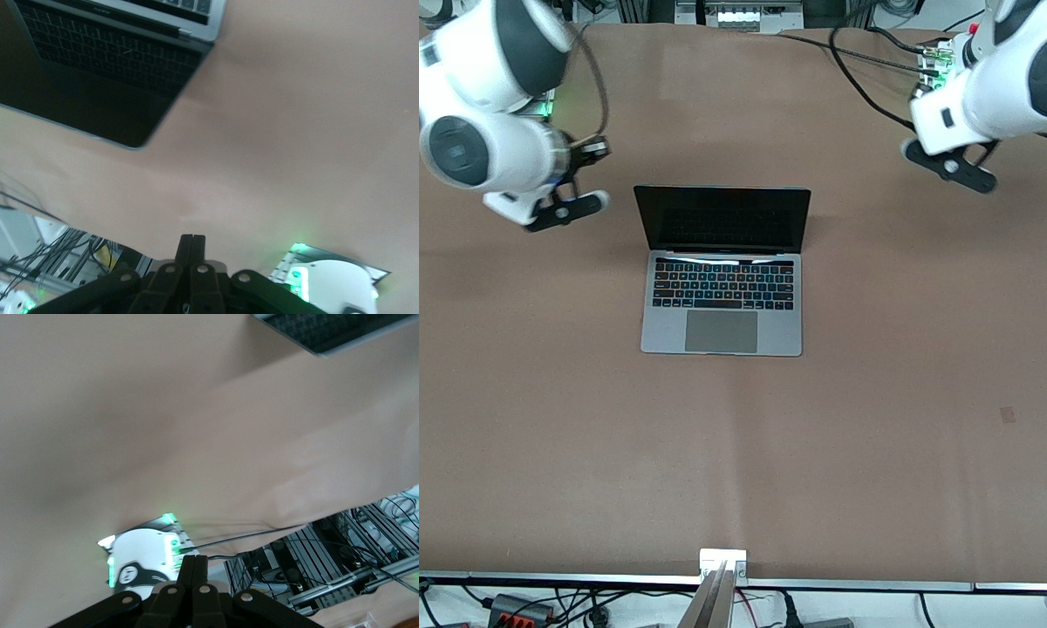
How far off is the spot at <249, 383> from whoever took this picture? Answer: 44.1 centimetres
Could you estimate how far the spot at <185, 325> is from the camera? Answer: 37.0 centimetres
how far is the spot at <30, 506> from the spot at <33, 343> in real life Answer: 30.6 centimetres
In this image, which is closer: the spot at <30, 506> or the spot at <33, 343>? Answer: the spot at <33, 343>
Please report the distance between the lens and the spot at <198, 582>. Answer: 12.6 centimetres
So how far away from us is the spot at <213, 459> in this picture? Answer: 52.1 centimetres
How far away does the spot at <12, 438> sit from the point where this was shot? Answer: 41.0 centimetres
